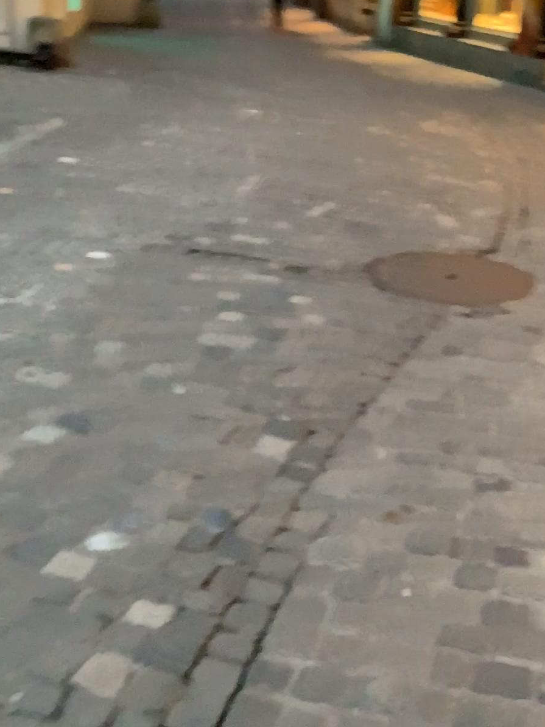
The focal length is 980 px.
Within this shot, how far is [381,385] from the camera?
3130 millimetres

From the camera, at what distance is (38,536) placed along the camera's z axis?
2243 millimetres

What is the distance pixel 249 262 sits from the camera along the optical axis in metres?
4.29

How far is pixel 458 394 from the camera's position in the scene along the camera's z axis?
10.1 feet

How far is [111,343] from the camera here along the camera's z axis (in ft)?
10.9

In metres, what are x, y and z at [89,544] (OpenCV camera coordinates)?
(-0.41, 0.41, 2.22)

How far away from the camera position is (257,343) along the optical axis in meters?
3.41

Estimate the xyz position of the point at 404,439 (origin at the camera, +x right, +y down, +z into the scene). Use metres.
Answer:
(0.38, 0.22, 2.78)

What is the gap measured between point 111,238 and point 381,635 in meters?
2.93

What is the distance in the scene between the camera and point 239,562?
2.20 meters

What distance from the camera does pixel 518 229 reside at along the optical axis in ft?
16.3

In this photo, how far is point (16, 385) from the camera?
2.98m

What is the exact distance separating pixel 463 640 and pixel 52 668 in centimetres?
80

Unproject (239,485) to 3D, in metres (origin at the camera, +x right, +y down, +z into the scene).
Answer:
(-0.08, 0.31, 2.51)
